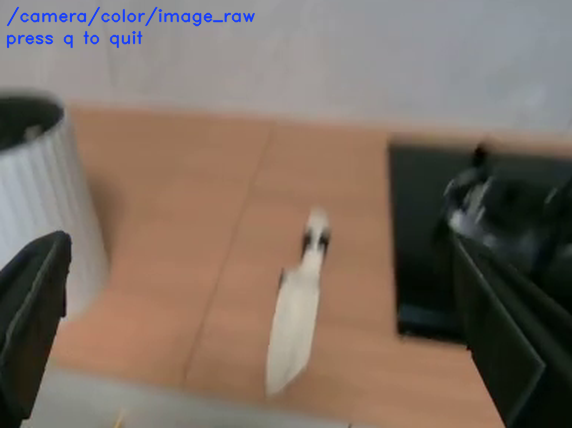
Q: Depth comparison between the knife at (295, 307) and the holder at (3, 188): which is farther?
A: The knife sits farther back.
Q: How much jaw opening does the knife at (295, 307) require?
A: I'd say 4.1 cm.
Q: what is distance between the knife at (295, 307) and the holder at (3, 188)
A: That's roughly 29.4 cm.
